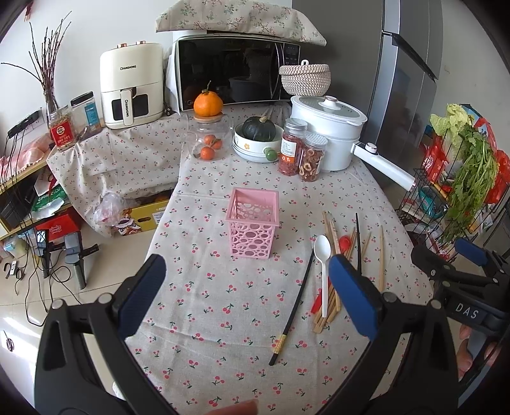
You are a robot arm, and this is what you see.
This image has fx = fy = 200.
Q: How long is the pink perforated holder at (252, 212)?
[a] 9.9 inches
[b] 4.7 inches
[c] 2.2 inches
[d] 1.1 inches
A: [b]
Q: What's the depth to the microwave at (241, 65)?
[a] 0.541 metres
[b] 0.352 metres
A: [a]
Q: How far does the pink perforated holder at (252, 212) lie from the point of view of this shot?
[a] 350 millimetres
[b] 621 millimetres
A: [a]
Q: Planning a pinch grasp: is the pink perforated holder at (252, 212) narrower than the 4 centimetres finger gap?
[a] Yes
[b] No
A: [b]
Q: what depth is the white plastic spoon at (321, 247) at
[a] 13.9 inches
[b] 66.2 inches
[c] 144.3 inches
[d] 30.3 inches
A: [a]
